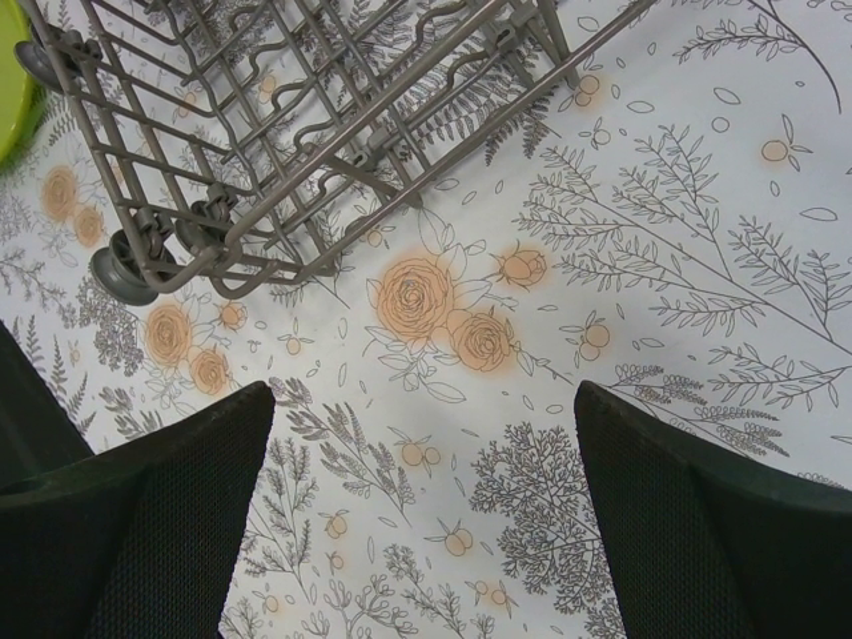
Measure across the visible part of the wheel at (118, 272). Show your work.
Physical span ≈ 2.6 cm
Endpoints: (105, 248), (137, 306)
Span in pixels = √((137 - 105)² + (306 - 248)²) = 66 px
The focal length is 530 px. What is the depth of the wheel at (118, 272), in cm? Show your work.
Distance = focal length · physical span / span in pixels = 530 · 2.6 / 66 = 20.9 cm
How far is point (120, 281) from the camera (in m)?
0.211
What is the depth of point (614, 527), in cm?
11.6
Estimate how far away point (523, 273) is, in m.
0.239
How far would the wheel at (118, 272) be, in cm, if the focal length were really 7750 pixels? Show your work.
Distance = focal length · physical span / span in pixels = 7750 · 2.6 / 66 = 305.3 cm
